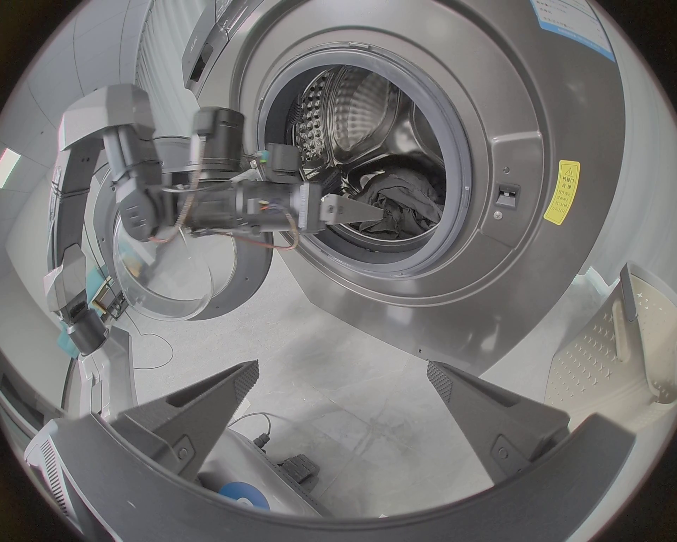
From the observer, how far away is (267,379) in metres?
0.54

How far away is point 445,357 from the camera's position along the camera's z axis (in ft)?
1.20

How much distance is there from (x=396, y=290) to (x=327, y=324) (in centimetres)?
38.4

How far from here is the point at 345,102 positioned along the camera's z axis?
0.37 metres

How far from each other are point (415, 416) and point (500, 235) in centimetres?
45.2

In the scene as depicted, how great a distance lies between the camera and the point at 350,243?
376mm

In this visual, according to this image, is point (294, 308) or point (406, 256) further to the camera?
point (294, 308)

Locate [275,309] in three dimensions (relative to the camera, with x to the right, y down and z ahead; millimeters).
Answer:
(-272, 166, 759)

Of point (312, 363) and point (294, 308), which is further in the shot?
point (294, 308)

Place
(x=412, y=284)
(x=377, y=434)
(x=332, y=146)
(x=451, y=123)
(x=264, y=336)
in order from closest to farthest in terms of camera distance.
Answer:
(x=451, y=123)
(x=412, y=284)
(x=377, y=434)
(x=332, y=146)
(x=264, y=336)

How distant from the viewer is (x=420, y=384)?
16.13 inches

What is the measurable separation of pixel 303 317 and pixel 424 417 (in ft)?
1.70

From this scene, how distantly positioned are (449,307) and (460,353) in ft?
0.50

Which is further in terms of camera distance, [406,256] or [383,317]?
[383,317]

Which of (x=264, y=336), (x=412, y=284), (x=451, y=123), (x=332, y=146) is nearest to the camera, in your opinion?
(x=451, y=123)

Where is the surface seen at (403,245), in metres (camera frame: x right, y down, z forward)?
(0.114, -0.045, 0.313)

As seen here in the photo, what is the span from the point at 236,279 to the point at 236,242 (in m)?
0.10

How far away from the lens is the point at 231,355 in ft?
2.10

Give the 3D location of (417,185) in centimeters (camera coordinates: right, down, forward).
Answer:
(14.8, -16.1, 31.0)

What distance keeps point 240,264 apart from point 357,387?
17.32 inches

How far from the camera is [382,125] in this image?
0.36 metres

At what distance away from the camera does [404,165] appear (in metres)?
0.41

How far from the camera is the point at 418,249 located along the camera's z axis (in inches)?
10.75
